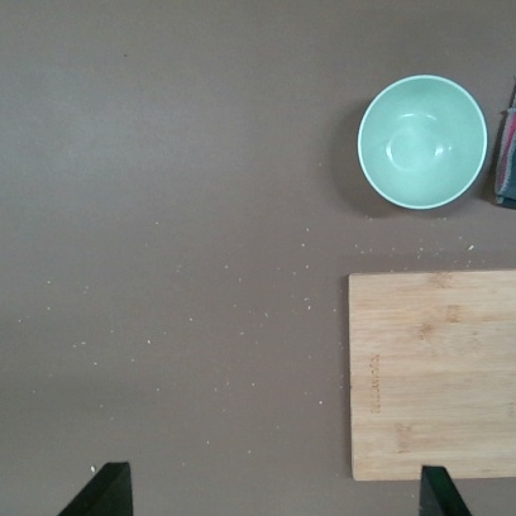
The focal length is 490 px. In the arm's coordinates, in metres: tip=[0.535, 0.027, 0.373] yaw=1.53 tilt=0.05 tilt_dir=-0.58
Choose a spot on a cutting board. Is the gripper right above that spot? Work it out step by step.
Cutting board: pixel (457, 353)
Going straight down, the gripper lands at: (308, 299)
Offset right in the picture ≈ 0.160 m
Offset up in the picture ≈ -0.058 m
Picture right, in the arm's axes = (cos(yaw), sin(yaw)) = (cos(1.53), sin(1.53)) = (0.041, 0.999)
Picture up, in the arm's axes = (-sin(yaw), cos(yaw)) = (-0.999, 0.041)
Move = offset right × picture right + offset up × picture up = 0.160 × (0.041, 0.999) + (-0.058) × (-0.999, 0.041) = (0.065, 0.157) m
Target = tip + move = (0.535, 0.027) + (0.065, 0.157) = (0.600, 0.184) m
Distance to move = √(0.065² + 0.157²) = 0.170 m
Lined up (within 0.02 m)? 0.170 ≥ 0.02, so no
